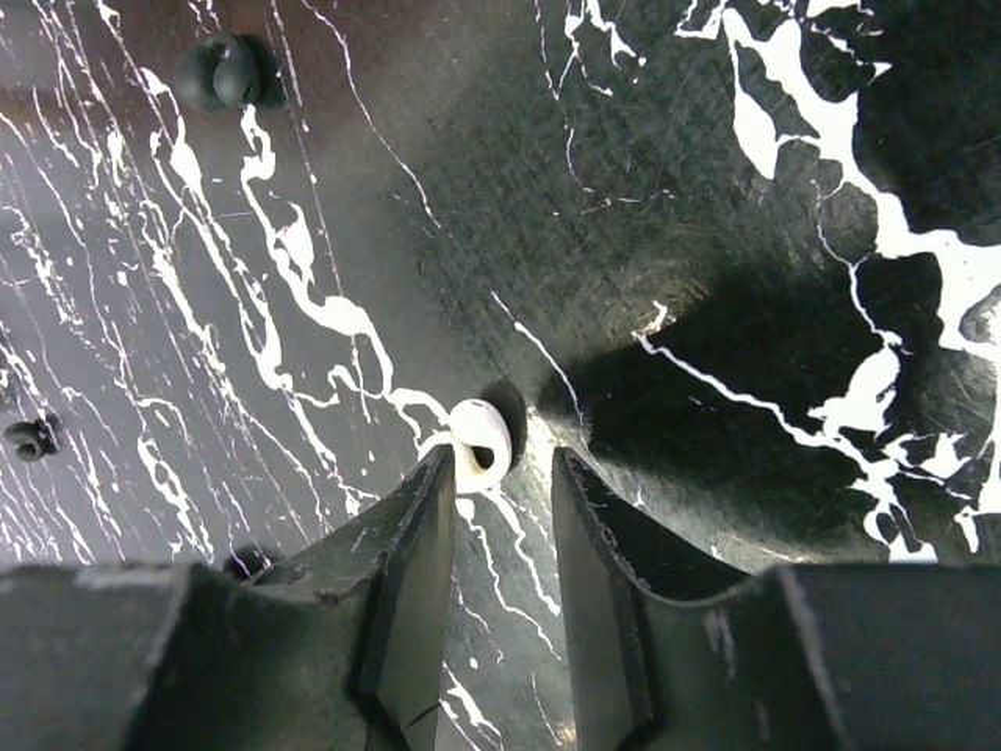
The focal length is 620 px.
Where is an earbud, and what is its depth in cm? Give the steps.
Location: (216, 71)
Edges: (212, 35), (221, 107)
Span in the image = sqrt((221 - 212)^2 + (107 - 35)^2) = 73 px
True span ≈ 2.0 cm
Depth = focal length * true span / span in the image = 620 * 2.0 / 73 = 17.0 cm
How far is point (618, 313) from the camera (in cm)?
13.9
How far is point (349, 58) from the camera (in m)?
0.161
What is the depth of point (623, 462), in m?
0.150
